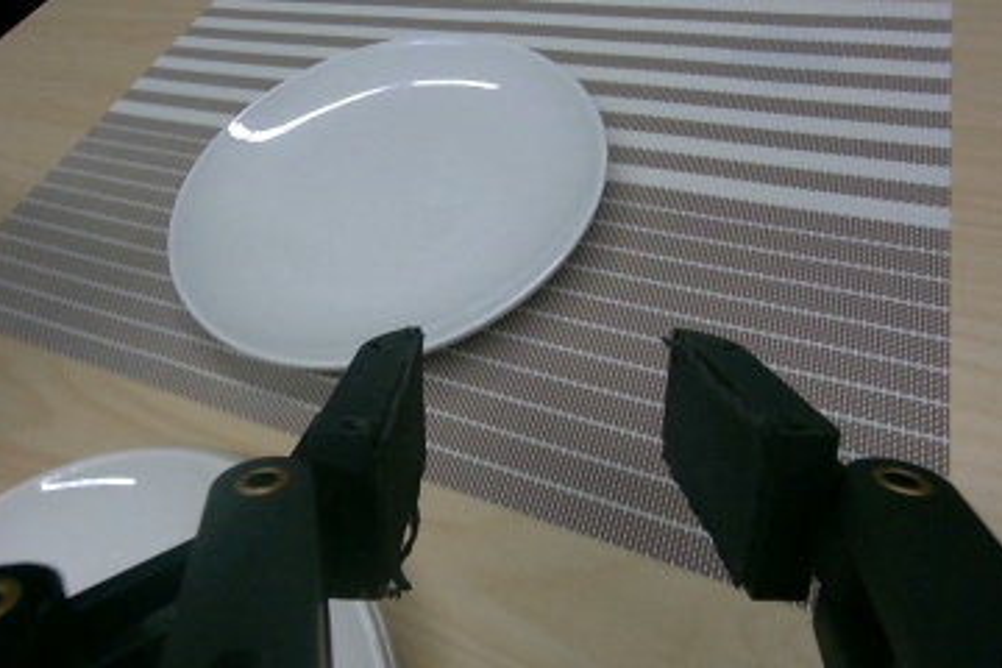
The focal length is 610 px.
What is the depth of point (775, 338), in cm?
21.6
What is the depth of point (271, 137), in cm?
31.6
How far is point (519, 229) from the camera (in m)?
0.255
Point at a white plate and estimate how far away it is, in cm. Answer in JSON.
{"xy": [385, 201], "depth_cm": 28.3}
